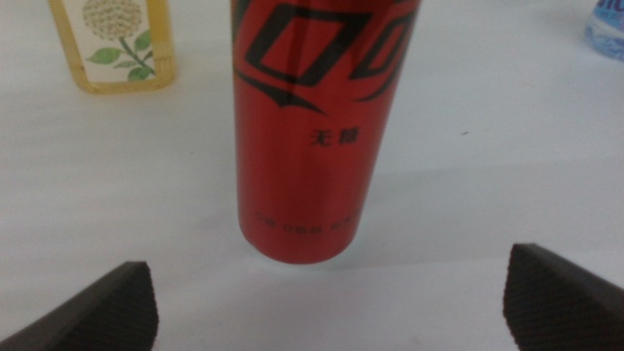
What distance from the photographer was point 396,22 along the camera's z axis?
0.400ft

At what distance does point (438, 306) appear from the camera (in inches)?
7.64

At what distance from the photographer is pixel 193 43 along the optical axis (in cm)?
33.1

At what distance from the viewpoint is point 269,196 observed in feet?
0.559

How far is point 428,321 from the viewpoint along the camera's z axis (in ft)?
0.621

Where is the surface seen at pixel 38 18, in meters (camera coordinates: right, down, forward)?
(-0.204, -0.117, 0.336)

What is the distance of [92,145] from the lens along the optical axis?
247 mm

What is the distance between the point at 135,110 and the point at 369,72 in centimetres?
18.8

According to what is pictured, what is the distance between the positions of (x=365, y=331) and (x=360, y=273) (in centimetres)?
2.7

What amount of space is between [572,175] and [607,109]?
8.4 centimetres

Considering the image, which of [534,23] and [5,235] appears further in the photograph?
[534,23]

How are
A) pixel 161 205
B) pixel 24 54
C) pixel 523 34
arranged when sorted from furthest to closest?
pixel 523 34 → pixel 24 54 → pixel 161 205

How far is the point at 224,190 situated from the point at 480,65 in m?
0.222

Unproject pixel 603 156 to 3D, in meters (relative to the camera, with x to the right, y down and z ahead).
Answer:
(0.176, -0.012, 0.271)

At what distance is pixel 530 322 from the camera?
0.285 ft

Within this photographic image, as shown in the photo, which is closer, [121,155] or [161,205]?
[161,205]

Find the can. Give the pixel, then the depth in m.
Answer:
[315, 127], 0.139 m

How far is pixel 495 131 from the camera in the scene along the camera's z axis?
0.926ft
